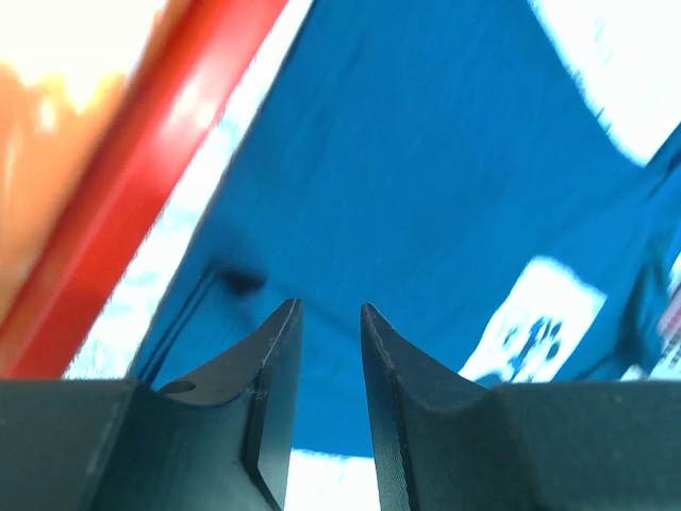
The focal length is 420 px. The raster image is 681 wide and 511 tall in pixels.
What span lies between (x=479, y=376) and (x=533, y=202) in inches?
6.49

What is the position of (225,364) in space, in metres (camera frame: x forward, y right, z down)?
(0.087, -0.022, 0.022)

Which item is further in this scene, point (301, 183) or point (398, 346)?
point (301, 183)

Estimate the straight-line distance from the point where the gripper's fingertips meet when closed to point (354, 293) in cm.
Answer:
11.3

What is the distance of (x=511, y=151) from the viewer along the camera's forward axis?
0.29 meters

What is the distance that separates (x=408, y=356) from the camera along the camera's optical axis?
0.09 metres

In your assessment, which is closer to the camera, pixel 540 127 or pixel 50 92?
pixel 50 92

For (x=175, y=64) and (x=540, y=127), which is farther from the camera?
(x=540, y=127)

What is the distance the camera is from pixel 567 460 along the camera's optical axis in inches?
1.15

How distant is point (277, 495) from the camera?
0.307ft

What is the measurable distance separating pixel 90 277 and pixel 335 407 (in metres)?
0.22

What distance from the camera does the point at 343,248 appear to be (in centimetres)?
24.4

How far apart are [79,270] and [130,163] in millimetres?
30

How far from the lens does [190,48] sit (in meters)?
0.10

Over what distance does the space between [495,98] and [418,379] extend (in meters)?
0.24

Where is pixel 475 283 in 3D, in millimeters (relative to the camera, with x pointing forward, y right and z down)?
(326, 112, 19)

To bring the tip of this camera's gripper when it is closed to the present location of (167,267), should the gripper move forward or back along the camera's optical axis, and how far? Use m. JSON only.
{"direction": "forward", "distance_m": 0.046}

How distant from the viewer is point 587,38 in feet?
0.95

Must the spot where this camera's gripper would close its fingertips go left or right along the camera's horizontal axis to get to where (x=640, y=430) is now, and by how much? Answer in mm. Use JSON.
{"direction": "right", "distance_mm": 24}

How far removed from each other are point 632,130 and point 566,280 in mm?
147

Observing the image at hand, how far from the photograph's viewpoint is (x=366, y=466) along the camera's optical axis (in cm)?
34.4

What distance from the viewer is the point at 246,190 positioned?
0.20 m

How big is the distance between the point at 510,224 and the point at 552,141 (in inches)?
2.71

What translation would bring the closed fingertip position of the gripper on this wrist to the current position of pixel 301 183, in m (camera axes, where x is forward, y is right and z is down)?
(0.065, -0.014, -0.057)

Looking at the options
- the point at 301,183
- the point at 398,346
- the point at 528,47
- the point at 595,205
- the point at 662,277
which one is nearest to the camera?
the point at 398,346

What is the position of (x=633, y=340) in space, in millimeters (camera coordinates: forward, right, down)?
(525, 384, 103)

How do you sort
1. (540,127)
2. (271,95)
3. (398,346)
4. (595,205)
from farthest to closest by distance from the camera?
(595,205) > (540,127) > (271,95) > (398,346)
